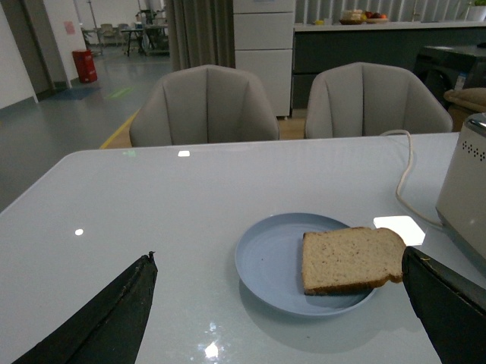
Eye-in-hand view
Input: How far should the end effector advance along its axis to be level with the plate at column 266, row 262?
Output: 25.1 centimetres
